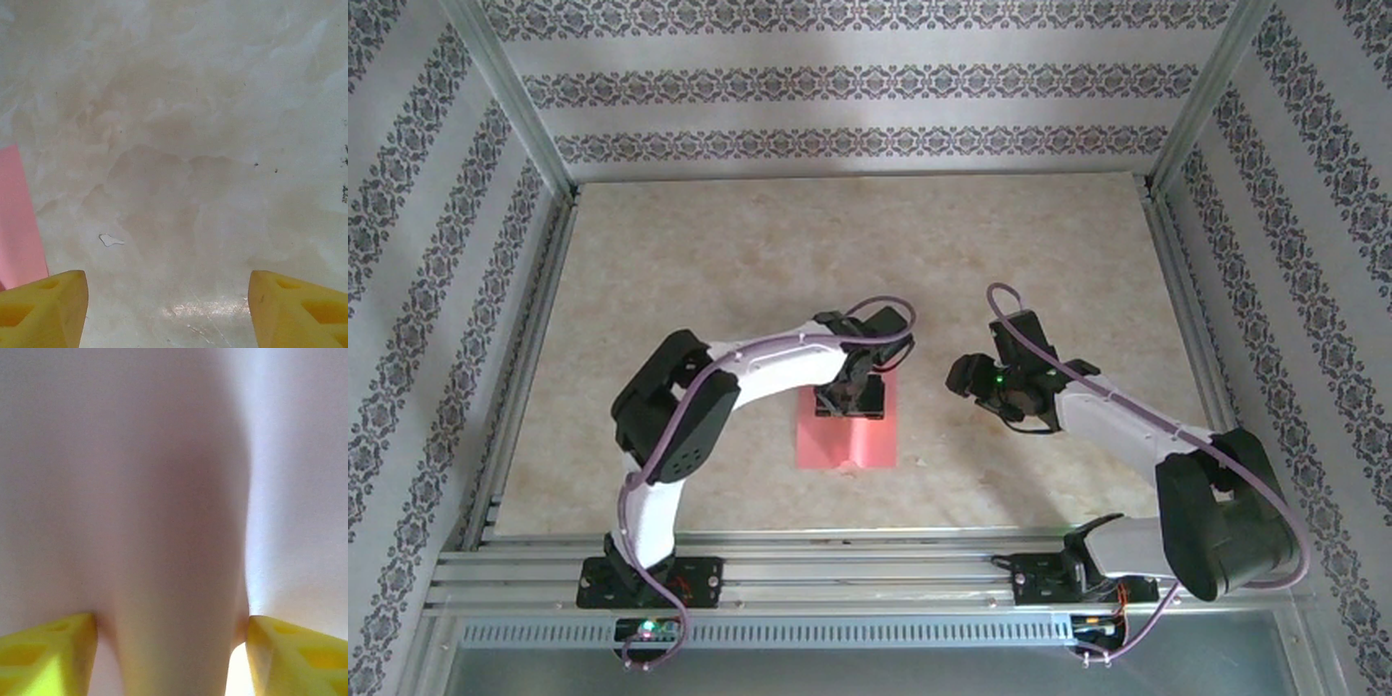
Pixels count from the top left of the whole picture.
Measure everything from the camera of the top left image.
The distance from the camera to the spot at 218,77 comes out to 4.7 inches.
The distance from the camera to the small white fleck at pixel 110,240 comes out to 6.1 inches.
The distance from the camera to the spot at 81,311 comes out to 3.4 inches.
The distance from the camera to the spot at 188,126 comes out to 5.0 inches.
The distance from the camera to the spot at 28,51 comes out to 6.5 inches.
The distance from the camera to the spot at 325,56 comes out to 4.1 inches.
